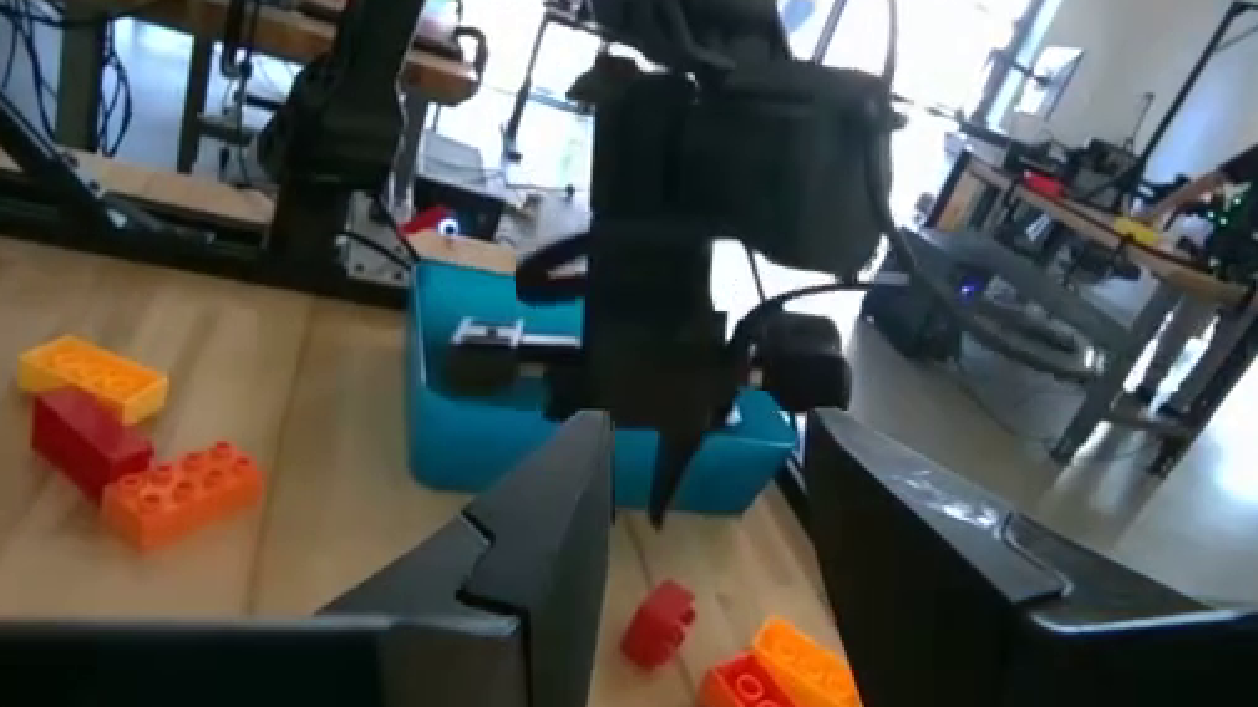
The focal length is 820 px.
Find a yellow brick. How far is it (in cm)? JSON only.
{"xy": [813, 673], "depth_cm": 41.9}
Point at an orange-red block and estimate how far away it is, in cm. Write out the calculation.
Position in the image: (193, 491)
Endpoints: (168, 463), (196, 530)
Size in the image = √((196 − 168)² + (530 − 463)²) = 73 px
Actual size ≈ 3.5 cm
Distance = focal length × actual size / size in the image = 820 × 3.5 / 73 = 39.3 cm
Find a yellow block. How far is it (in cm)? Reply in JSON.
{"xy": [66, 362], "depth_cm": 43.4}
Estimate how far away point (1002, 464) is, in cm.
281.7
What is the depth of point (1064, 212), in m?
3.230
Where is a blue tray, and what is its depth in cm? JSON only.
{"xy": [474, 434], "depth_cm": 46.2}
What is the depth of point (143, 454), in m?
0.388
